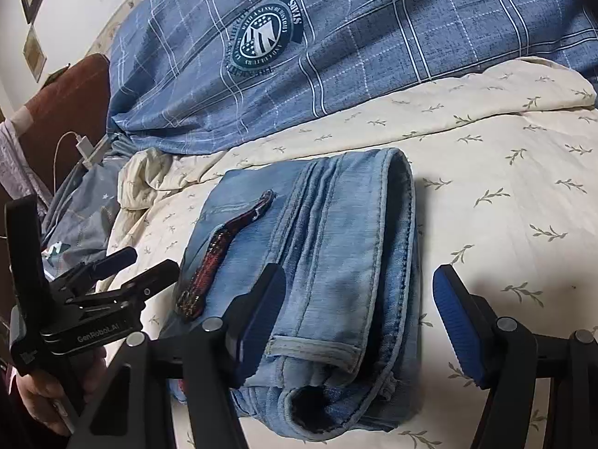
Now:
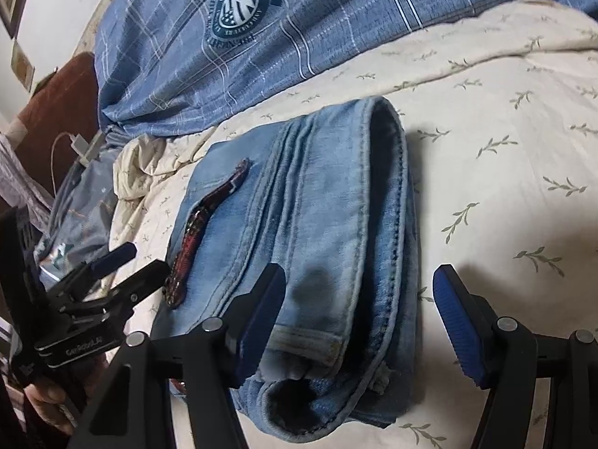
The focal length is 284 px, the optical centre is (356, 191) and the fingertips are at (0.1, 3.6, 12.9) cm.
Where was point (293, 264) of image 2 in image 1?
[314, 288]
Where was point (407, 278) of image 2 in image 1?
[411, 305]
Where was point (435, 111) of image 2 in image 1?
[439, 162]
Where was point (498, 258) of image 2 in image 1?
[488, 291]
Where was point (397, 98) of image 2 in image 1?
[406, 147]
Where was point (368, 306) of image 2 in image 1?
[379, 326]
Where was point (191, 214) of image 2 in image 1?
[214, 235]
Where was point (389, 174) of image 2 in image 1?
[399, 216]
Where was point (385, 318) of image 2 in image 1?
[393, 336]
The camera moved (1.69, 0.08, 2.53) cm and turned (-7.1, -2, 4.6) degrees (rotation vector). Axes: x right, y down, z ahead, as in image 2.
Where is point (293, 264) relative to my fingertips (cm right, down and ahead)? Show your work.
Same point in image 1: (314, 288)
Lens distortion: small
With the camera's turn undone = (314, 288) rotated by (7.1, 2, -4.6) degrees = (332, 252)
Shift in x = 332 - 293 = 39 px
Pixels from centre = 332 - 356 = -24 px
Depth = (focal length × move right - pixels from centre × move ahead) / shift = (284 × 1.69 - (-24) × 2.53) / 39 = (479.96 - (-60.72)) / 39 = 540.68 / 39 = 13.9 cm
Right of the camera ≈ -3.2 cm
Down from the camera ≈ 3.7 cm
From the fingertips = (right, down, depth) - fingertips = (-3.2, 3.7, 13.9) - (0.1, 3.6, 12.9) = (-3.3, 0.1, 1.0) cm
Is that point where the fingertips would close? maybe
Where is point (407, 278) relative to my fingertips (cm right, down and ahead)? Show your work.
Same point in image 1: (411, 305)
Lens distortion: too large to triangulate
Depth by eye ≈ 13.4 cm
Right of the camera ≈ 2.5 cm
Down from the camera ≈ 4.3 cm
From the fingertips = (right, down, depth) - fingertips = (2.5, 4.3, 13.4) - (0.1, 3.6, 12.9) = (2.4, 0.7, 0.5) cm
Is that point where the fingertips would close? maybe
